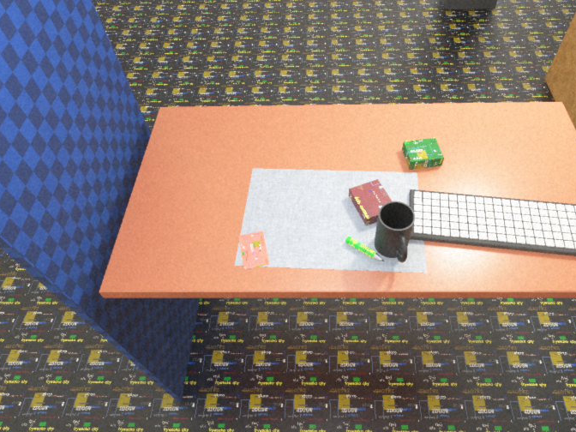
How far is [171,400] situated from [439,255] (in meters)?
1.16

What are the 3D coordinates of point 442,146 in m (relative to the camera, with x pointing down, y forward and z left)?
(-0.174, 1.067, -0.386)

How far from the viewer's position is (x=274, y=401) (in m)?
1.55

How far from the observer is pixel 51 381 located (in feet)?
5.46

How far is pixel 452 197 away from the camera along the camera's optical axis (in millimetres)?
950

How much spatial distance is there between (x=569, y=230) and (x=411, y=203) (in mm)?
328

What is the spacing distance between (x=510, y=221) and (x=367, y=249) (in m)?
0.31

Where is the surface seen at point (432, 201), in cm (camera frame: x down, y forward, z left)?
(-3.1, 94.8, -32.0)

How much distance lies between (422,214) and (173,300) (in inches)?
36.83

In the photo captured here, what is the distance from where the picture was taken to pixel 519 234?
882mm

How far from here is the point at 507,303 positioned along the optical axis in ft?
5.54

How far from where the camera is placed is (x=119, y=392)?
63.80 inches

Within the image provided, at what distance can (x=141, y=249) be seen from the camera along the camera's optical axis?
0.95 metres

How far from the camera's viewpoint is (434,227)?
912 mm

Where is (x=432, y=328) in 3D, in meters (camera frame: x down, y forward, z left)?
(0.435, 1.657, -0.559)

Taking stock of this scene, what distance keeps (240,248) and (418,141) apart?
499mm

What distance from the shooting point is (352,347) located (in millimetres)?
1642
